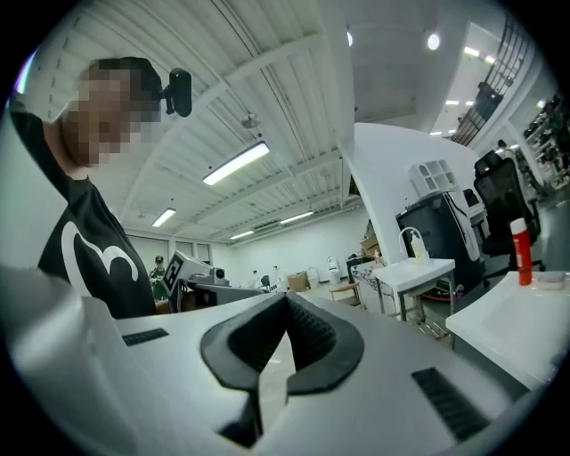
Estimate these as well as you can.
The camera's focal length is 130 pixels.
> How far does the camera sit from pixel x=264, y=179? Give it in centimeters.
280.1
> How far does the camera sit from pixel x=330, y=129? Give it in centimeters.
186.5
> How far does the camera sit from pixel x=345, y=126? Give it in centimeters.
155.1
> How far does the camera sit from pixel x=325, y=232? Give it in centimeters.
503.6
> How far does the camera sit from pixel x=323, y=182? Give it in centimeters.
344.0
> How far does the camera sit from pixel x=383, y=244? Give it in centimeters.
145.7
